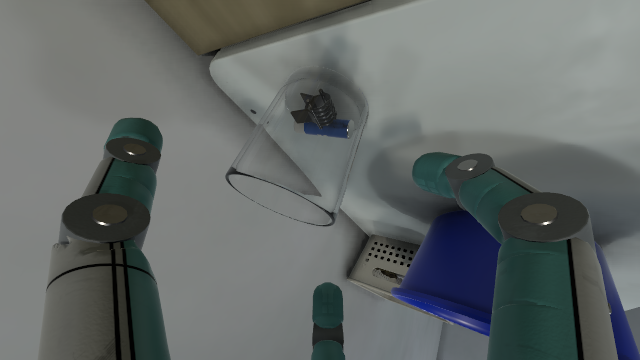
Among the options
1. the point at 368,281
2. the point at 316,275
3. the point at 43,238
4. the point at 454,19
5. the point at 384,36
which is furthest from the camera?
the point at 368,281

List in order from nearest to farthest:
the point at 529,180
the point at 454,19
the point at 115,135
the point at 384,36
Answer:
1. the point at 115,135
2. the point at 454,19
3. the point at 384,36
4. the point at 529,180

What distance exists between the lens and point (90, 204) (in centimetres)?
6.5

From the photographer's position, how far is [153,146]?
0.097 metres

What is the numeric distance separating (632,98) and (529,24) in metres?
0.066

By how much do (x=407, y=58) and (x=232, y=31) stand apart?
0.437 ft

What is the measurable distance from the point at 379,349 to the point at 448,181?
821mm

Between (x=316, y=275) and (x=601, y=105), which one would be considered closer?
(x=601, y=105)

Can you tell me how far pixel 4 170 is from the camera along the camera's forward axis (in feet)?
0.508

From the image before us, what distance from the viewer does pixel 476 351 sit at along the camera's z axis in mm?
1612

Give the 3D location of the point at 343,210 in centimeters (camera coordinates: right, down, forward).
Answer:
(4.3, 5.6, 47.1)

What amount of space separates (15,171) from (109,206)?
0.162 m

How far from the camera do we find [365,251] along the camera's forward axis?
530mm

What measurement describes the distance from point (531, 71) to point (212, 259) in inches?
11.76

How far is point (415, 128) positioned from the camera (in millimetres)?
200

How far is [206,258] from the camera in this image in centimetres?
26.9

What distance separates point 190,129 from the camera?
242 mm

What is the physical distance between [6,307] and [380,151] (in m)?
0.288

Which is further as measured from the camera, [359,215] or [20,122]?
[359,215]

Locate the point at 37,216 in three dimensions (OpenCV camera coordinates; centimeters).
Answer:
(-18.4, 2.4, 16.8)

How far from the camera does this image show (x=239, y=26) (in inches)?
7.46

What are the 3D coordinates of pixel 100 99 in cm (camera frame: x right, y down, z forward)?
(-15.9, -5.8, 18.7)

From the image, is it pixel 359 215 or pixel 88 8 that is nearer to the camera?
pixel 88 8
